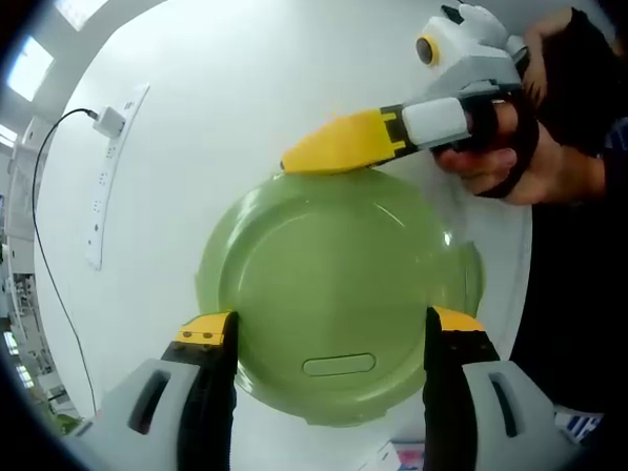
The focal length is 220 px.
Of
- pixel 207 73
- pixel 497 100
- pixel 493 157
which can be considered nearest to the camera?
pixel 497 100

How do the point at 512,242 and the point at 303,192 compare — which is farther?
the point at 512,242

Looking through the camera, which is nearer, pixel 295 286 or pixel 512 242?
pixel 295 286

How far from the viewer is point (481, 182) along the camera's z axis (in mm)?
122

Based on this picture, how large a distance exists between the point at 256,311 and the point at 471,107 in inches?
6.55

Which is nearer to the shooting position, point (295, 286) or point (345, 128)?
point (345, 128)

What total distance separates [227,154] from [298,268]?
0.15m

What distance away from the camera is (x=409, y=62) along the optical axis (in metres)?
0.20

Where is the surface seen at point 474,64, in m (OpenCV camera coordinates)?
(0.099, -0.107, 0.079)

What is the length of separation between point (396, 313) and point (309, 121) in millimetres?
187

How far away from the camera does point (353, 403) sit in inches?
4.48

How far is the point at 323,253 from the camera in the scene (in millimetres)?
120

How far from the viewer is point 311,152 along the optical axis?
0.345 ft

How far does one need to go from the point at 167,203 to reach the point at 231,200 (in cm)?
8.3

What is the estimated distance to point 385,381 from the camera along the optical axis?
0.11 meters

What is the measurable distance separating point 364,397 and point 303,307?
0.249 ft

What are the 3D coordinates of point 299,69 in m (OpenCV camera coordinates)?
(-0.020, -0.191, 0.206)

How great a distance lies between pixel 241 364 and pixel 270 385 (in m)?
0.02

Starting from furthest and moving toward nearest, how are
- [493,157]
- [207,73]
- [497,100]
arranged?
[207,73] > [493,157] > [497,100]

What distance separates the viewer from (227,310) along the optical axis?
0.12 m

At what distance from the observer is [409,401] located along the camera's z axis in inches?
6.95

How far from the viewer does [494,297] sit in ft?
0.58

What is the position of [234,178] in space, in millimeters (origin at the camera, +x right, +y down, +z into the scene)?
(-78, -55, 201)
